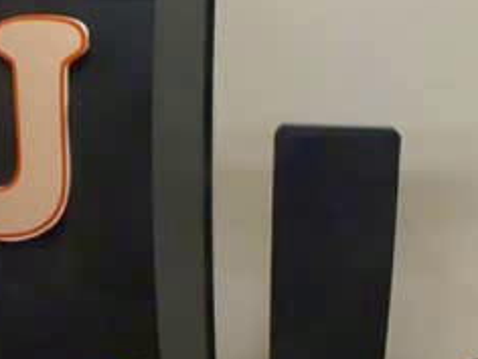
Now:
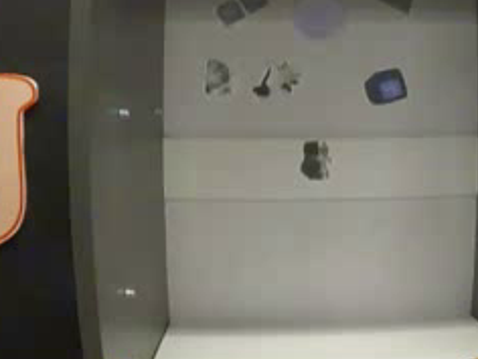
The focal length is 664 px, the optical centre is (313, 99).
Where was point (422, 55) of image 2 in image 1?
out of view
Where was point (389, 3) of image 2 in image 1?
out of view
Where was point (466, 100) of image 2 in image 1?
out of view
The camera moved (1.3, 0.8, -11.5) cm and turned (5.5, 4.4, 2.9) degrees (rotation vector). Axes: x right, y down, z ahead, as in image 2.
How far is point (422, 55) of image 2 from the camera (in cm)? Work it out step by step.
In image 1: out of view, so can't triangulate
Depth: about 72.9 cm
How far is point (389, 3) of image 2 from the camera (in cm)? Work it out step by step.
In image 1: out of view, so can't triangulate
Depth: about 73.2 cm
